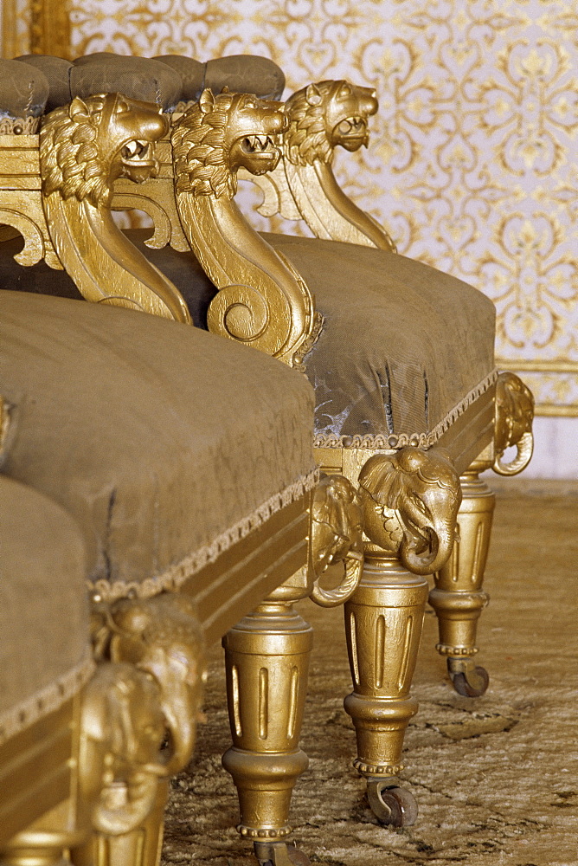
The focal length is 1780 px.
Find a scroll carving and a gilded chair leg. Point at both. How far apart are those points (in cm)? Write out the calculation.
Scroll carving: pixel (223, 228), depth ≈ 165.6 cm
Gilded chair leg: pixel (383, 678), depth ≈ 174.3 cm
Difference in the image plane ≈ 45.7 cm
Depth difference = 174.3 - 165.6 = 8.7 cm
Distance = √(difference in the image plane² + depth difference²) = √(45.7² + 8.7²) = 46.5 cm
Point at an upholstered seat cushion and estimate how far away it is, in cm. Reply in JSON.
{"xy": [388, 339], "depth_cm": 163.5}
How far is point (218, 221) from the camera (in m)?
1.658
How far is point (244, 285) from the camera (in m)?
1.645
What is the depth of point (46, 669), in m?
1.032
